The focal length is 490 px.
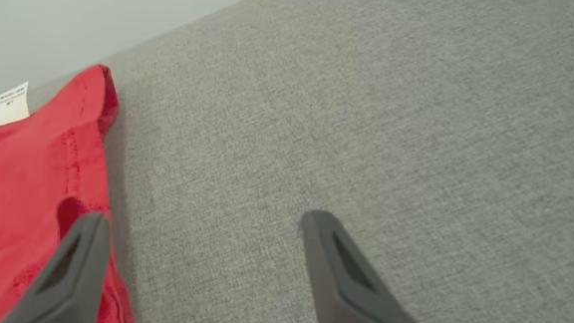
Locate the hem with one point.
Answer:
[110, 308]

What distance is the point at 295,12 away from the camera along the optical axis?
333 millimetres

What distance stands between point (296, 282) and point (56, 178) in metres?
0.117

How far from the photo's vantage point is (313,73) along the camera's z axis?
10.25 inches

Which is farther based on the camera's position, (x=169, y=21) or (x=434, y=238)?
(x=169, y=21)

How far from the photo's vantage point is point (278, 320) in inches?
6.10

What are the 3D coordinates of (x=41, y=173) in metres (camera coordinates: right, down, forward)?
(-0.113, 0.005, 0.213)

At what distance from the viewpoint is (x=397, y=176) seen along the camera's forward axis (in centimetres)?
19.3

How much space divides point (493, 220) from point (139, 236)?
0.414 ft

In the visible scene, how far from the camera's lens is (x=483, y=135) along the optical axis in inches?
7.96

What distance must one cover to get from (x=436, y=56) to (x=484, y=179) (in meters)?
0.085

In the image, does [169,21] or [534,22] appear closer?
[534,22]

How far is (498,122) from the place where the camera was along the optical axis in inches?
8.14

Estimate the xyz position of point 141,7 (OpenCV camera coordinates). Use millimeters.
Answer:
(-146, -157, 486)

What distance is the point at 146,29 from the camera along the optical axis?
498 millimetres

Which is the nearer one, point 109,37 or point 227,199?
point 227,199

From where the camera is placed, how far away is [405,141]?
0.207 m
